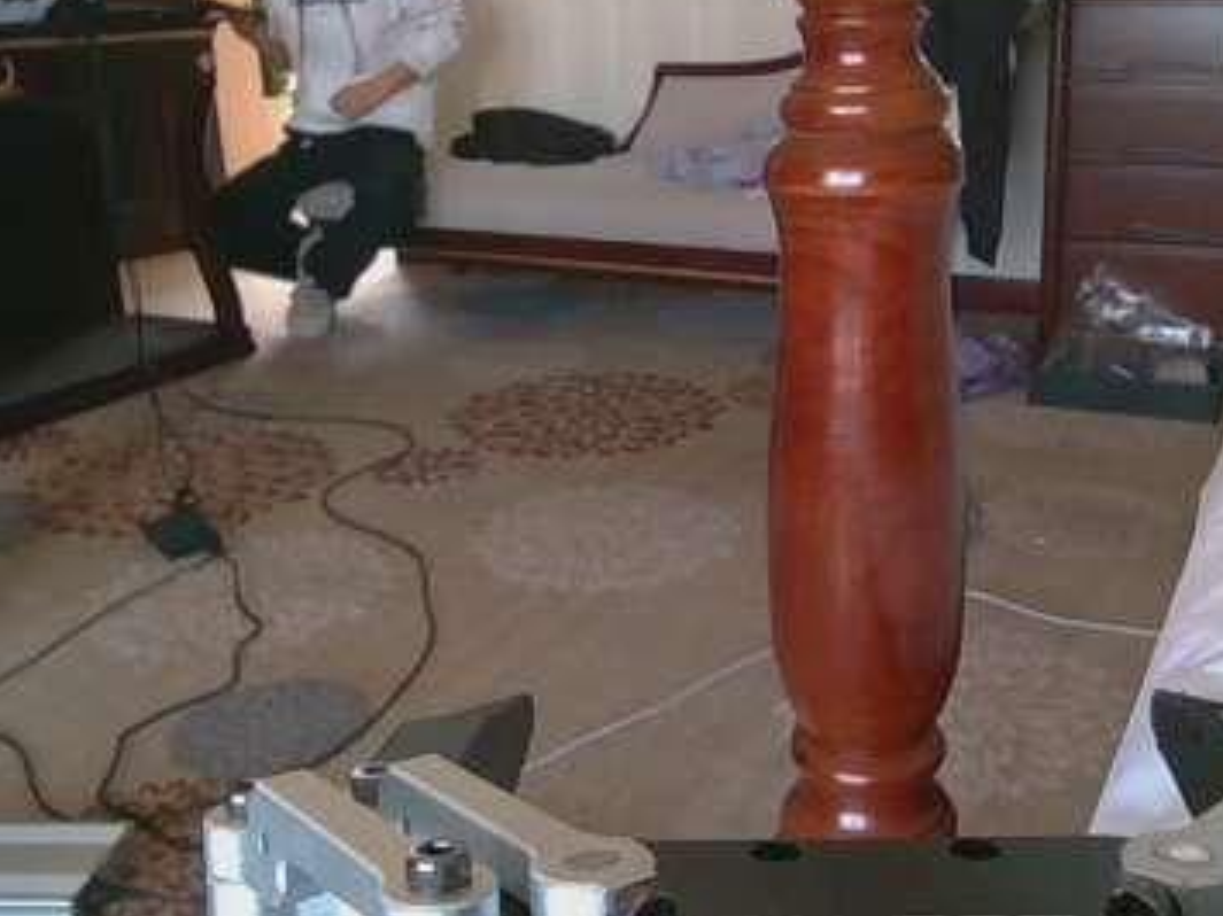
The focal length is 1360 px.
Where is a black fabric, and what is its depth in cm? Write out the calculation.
Location: (504, 132)
Edge pixels: (463, 136), (611, 136)
Size in the image = 611 - 463 = 148 px
Actual size ~ 42.7 cm
Depth = focal length * actual size / size in the image = 1360 * 42.7 / 148 = 392.4 cm
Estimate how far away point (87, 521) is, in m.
2.350
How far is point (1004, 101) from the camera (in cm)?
280.7
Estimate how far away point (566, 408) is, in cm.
295.9
